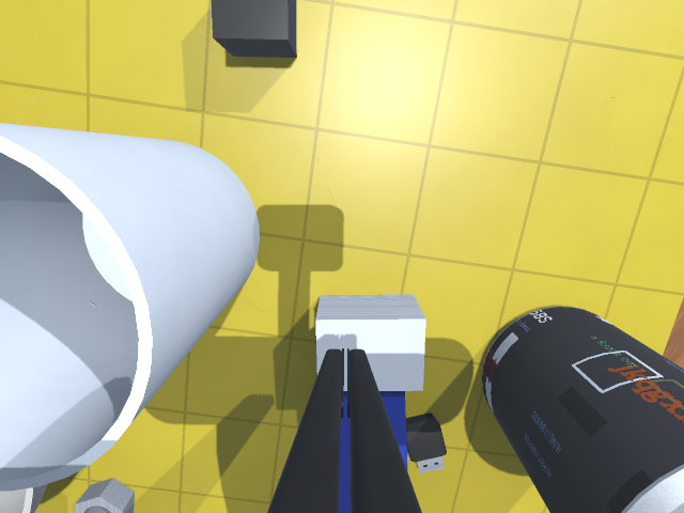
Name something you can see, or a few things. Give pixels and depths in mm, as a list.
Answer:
- nut (107, 498): 222 mm
- block (376, 333): 176 mm
- can (589, 413): 136 mm
- mug (82, 294): 183 mm
- plug (425, 441): 218 mm

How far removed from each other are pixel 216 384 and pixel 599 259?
8.12 inches

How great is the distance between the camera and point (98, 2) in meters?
0.176

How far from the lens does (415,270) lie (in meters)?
0.203

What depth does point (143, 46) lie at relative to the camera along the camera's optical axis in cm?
18.0

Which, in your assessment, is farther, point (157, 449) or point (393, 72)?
point (157, 449)

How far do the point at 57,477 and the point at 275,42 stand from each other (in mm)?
154

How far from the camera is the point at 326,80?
0.600ft

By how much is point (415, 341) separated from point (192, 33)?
0.545 ft

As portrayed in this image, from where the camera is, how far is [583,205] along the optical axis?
0.195 m

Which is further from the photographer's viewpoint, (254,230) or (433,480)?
(433,480)

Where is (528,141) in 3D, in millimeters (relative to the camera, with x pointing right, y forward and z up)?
(86, 188, 53)

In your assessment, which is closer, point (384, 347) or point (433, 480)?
point (384, 347)

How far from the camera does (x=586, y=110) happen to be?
0.606 feet

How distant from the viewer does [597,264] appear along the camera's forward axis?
0.201 m

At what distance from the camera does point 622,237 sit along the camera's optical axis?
0.650 feet

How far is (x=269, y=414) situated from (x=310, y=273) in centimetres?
8.4

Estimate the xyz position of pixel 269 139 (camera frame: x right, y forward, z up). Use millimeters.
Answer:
(-33, 189, 54)
